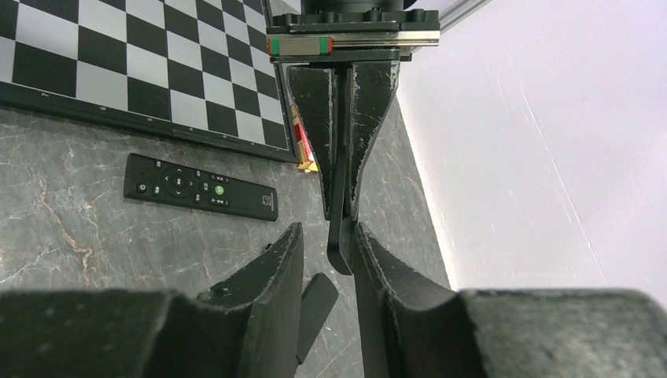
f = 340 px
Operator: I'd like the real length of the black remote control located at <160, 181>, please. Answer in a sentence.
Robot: The true length of the black remote control located at <160, 181>, not its pixel size, is 14.8 centimetres.
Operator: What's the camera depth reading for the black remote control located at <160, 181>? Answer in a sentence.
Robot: The distance from the camera to the black remote control located at <160, 181> is 28.8 centimetres.
